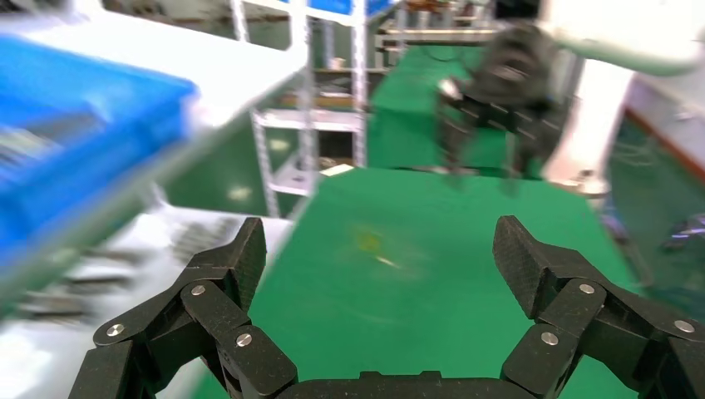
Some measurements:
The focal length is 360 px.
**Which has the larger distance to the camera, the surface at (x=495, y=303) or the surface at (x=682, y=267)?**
the surface at (x=682, y=267)

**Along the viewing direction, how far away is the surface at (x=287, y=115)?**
1.55 m

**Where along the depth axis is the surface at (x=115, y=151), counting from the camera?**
0.32 m

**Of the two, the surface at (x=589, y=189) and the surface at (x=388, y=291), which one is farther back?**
the surface at (x=589, y=189)

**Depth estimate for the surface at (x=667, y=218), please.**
2.34 m

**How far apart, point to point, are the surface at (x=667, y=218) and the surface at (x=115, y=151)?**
3.04 m

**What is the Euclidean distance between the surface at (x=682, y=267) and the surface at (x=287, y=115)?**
2.27 m

